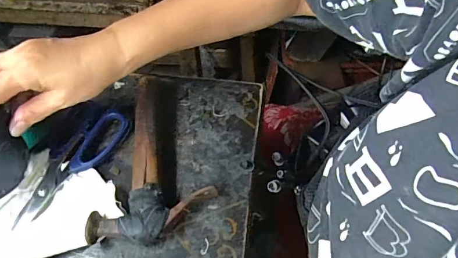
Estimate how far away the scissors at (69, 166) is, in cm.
39.4
